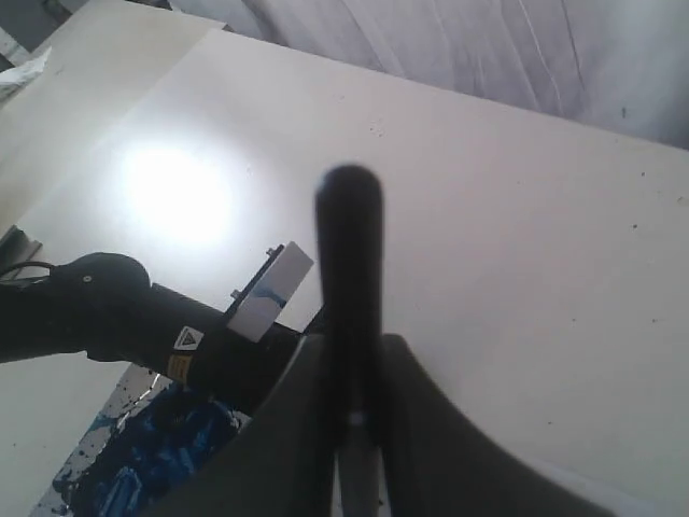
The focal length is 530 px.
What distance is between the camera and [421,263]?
455mm

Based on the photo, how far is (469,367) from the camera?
1.233 ft

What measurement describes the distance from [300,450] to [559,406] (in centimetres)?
30.0

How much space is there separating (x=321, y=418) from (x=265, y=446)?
0.69 inches

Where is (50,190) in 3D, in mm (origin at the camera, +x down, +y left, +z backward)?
(-93, 600, -1097)

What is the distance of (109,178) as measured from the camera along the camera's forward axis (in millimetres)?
963

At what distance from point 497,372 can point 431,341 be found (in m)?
0.058

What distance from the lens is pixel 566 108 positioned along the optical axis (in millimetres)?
637

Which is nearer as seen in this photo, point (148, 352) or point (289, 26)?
point (148, 352)

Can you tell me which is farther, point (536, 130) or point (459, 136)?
point (459, 136)

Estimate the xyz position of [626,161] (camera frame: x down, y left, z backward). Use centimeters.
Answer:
(-5.7, -21.6, -40.8)

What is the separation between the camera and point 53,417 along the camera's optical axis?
0.615m

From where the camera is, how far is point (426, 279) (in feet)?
1.451

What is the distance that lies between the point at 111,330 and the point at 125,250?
0.422 m

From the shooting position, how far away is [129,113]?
3.670 feet

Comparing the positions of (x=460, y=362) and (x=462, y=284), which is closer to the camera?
(x=460, y=362)

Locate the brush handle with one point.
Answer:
[350,248]

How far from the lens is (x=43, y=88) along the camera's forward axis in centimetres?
174.1
